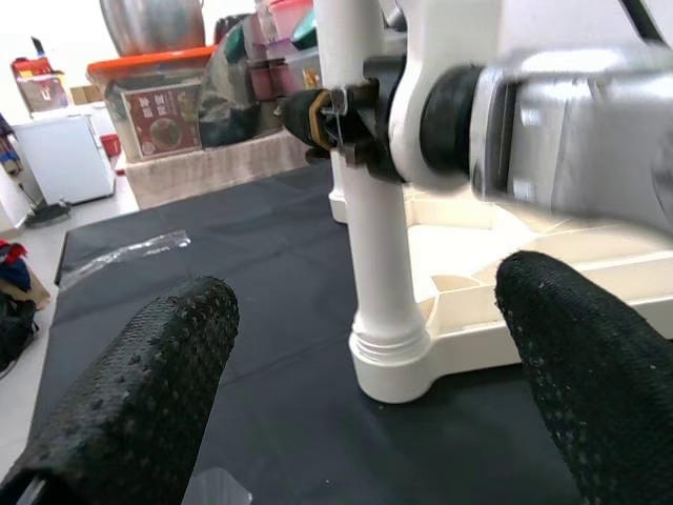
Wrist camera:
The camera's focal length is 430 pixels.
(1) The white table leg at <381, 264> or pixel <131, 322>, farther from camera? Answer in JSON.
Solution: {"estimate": "white table leg at <381, 264>"}
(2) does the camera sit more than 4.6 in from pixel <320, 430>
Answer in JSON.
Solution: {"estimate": true}
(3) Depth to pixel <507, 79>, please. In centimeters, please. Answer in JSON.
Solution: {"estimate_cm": 13.2}
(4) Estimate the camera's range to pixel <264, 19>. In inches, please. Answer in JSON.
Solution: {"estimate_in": 48.5}
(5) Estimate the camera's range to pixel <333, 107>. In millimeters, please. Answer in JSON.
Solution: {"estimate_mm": 201}
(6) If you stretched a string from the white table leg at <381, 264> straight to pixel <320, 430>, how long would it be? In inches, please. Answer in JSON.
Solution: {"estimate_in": 4.5}
